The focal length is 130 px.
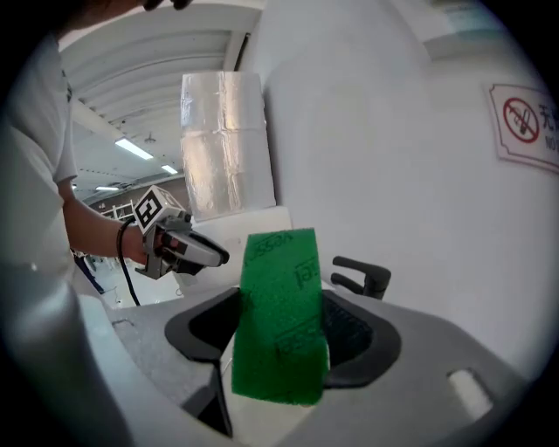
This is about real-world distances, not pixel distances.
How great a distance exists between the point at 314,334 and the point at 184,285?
54.7cm

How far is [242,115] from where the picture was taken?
1.558 ft

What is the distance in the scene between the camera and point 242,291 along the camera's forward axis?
9.5cm

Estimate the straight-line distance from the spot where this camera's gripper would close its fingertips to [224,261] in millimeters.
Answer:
151

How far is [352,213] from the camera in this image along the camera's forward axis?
12.46 inches

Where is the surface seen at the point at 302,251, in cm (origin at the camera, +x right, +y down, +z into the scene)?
(1.8, 2.3, 10.8)

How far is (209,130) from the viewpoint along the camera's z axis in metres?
0.439

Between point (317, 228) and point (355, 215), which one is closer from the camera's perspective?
point (355, 215)

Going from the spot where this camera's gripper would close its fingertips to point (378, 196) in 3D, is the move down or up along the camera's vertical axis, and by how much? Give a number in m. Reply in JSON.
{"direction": "up", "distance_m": 0.111}

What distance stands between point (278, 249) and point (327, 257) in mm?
369

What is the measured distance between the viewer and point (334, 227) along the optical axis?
378 mm

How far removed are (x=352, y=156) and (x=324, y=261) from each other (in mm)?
341

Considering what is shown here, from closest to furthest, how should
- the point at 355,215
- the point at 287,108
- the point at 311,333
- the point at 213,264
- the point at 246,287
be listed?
the point at 311,333
the point at 246,287
the point at 213,264
the point at 355,215
the point at 287,108

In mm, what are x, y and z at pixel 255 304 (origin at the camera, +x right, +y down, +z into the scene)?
(-19, 61, 89)

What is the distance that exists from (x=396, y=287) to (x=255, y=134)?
0.725m

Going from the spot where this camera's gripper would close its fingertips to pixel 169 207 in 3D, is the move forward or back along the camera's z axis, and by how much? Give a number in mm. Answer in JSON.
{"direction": "forward", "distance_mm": 74}

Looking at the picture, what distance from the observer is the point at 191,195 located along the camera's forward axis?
464 mm

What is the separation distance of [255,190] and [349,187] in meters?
0.393

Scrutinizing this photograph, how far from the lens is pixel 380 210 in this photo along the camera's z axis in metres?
0.249

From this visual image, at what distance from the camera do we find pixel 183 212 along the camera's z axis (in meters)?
0.229

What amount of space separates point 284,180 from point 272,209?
13.6 cm

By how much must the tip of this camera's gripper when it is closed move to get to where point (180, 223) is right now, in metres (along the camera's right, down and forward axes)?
(-0.180, -0.053, 0.105)

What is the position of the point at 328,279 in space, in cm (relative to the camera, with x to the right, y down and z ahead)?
(17.1, 20.1, 43.0)

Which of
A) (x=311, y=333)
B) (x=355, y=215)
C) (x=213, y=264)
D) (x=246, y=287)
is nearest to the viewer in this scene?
(x=311, y=333)

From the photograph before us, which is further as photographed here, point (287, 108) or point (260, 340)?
point (287, 108)

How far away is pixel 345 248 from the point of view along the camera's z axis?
356 mm

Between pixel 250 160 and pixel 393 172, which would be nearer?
pixel 393 172
